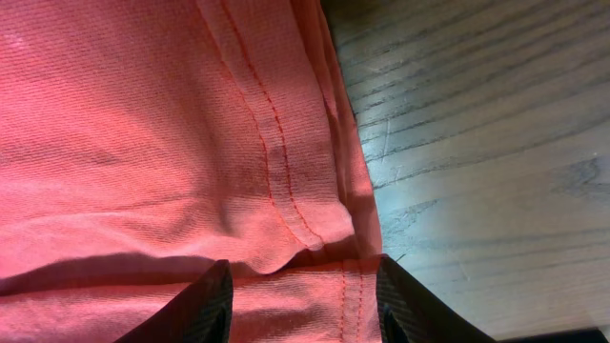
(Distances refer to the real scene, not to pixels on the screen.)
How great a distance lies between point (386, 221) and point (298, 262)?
0.042 metres

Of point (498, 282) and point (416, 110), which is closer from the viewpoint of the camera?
point (416, 110)

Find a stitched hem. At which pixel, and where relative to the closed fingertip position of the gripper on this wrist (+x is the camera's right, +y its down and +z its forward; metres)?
(277, 171), offset (-0.007, -0.034, -0.001)

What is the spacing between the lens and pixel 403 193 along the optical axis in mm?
122

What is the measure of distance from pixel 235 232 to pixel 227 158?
0.033 metres

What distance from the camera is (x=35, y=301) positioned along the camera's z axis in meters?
0.137

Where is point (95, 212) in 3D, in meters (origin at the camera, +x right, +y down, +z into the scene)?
(-0.072, 0.015, 0.107)

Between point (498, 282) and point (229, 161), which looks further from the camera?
point (498, 282)

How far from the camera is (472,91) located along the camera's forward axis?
0.303 ft

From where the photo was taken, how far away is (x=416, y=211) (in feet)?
0.426

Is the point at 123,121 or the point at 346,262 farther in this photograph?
the point at 346,262

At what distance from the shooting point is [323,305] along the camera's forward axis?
13.1cm

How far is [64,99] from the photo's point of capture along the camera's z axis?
0.254 ft

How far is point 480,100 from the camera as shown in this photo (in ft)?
0.310

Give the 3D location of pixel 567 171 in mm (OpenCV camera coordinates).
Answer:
(101, 0, 116)

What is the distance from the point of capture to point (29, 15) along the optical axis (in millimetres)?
65

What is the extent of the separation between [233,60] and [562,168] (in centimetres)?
12.5

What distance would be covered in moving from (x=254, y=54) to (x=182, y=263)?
9.8 centimetres
